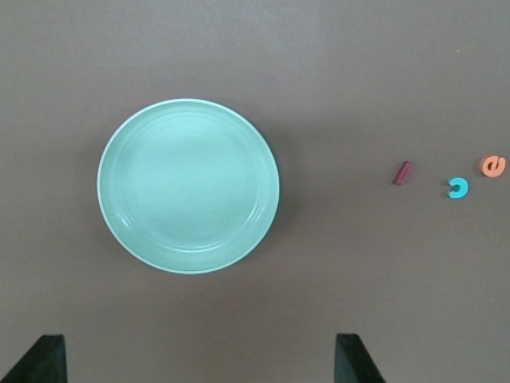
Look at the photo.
- is the gripper right of the green plate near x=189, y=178
(yes/no)
- yes
- How far in front of the tool tip does the green plate sit along the approach axis, ignoring sideways offset? No need to be exact.
- roughly 0.35 m
